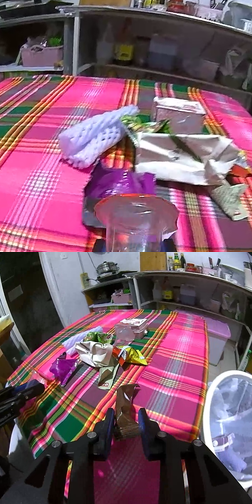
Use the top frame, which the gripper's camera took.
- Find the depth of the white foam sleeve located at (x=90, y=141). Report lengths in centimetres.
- about 23.2 cm
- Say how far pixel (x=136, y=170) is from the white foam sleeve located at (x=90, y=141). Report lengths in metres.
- about 0.056 m
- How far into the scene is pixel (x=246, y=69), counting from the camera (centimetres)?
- about 118.2 cm
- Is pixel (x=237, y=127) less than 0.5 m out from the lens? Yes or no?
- yes
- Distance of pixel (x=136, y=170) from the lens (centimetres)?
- about 21.2 cm
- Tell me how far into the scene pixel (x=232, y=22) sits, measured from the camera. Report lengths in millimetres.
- about 1078 mm
